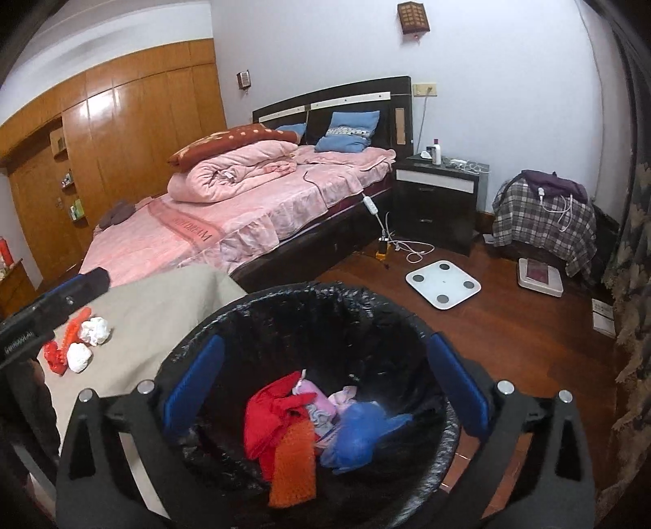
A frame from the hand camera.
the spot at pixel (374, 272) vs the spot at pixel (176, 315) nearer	the spot at pixel (176, 315)
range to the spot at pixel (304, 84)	5.9 ft
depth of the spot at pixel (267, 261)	3.3 ft
